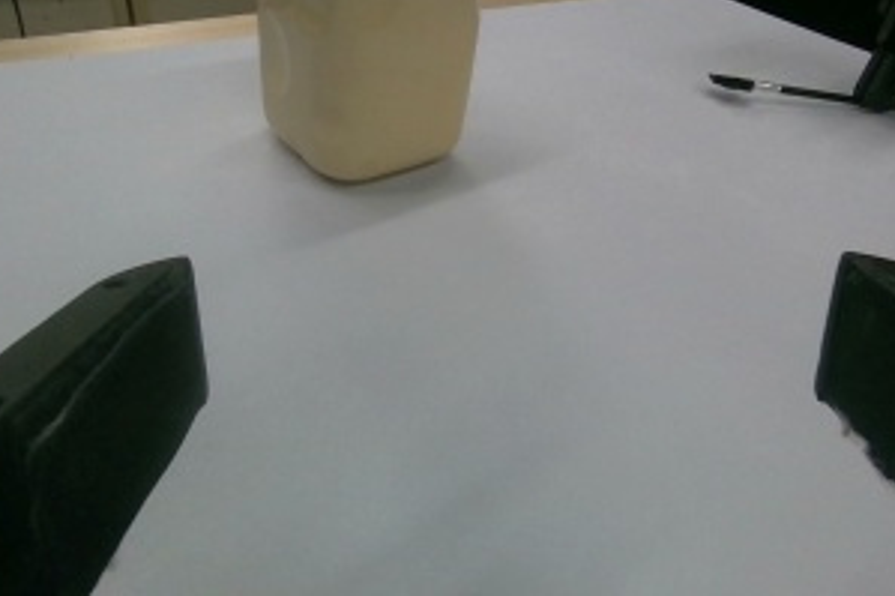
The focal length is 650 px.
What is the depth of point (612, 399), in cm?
22.1
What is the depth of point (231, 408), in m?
0.20
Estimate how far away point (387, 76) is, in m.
0.28
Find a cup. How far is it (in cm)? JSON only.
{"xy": [369, 16], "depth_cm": 25.4}
